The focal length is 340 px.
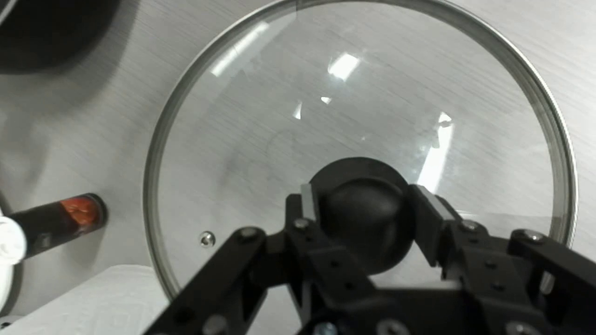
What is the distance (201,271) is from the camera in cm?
9.9

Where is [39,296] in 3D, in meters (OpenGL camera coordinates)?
(-0.303, -0.150, -0.400)

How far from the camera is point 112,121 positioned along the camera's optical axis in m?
0.34

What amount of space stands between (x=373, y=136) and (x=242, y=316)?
0.659 feet

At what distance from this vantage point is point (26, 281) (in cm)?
40.1

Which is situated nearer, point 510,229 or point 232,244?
point 232,244

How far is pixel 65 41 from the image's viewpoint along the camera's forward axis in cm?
31.0

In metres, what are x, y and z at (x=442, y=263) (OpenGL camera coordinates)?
(0.056, -0.037, -0.134)

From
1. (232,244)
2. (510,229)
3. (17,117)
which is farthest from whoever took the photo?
(17,117)

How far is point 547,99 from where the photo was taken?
0.17m

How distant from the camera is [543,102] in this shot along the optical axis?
0.18 m

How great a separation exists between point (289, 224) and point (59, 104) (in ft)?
1.14

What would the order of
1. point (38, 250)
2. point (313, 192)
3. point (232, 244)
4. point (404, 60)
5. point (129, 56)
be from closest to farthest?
point (232, 244) < point (313, 192) < point (404, 60) < point (38, 250) < point (129, 56)

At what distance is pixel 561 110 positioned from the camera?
0.816 ft

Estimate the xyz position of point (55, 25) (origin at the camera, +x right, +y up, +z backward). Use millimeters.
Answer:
(-201, 119, -283)

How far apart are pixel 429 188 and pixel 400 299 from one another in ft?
0.62

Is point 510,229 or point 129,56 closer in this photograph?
point 510,229

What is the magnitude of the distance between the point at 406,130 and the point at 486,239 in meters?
0.16

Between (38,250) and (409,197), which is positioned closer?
(409,197)

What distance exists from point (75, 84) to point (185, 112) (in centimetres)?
22.4

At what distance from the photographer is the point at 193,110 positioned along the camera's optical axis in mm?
201

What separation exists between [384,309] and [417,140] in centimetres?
21.1

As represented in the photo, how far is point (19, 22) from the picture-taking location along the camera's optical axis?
0.819ft
